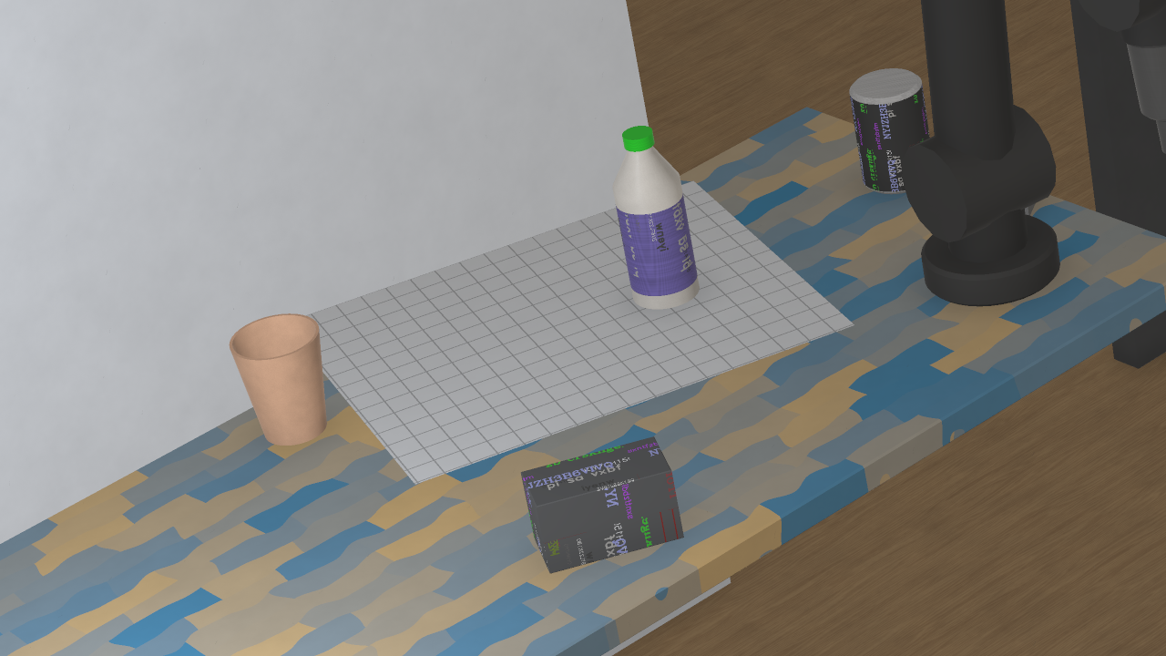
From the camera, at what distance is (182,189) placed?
4.280 metres

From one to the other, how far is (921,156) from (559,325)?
40.7cm

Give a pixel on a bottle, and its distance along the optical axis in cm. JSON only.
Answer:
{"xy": [654, 225], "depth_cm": 401.2}

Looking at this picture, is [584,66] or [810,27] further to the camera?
[810,27]

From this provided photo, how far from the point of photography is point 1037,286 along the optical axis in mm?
3953

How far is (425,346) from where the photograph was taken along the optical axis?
407.3cm

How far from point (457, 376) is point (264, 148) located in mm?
455

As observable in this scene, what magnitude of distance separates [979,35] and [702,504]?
1.693 ft

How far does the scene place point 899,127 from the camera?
4145 mm

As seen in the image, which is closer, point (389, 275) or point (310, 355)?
point (310, 355)

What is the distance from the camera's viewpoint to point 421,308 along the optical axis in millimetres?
4144

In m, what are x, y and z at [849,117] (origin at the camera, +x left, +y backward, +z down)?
(-0.389, -6.007, -0.308)

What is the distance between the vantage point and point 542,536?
364.8 centimetres

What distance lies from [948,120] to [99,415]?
985 mm

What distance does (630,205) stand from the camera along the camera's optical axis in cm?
400.6

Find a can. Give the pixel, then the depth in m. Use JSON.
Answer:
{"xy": [887, 125], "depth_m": 4.143}

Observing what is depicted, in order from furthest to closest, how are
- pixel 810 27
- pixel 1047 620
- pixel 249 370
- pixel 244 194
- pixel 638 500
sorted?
pixel 810 27 → pixel 1047 620 → pixel 244 194 → pixel 249 370 → pixel 638 500

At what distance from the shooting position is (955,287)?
3953 mm

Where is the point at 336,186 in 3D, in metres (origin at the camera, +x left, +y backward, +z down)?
(0.264, -4.410, -0.152)
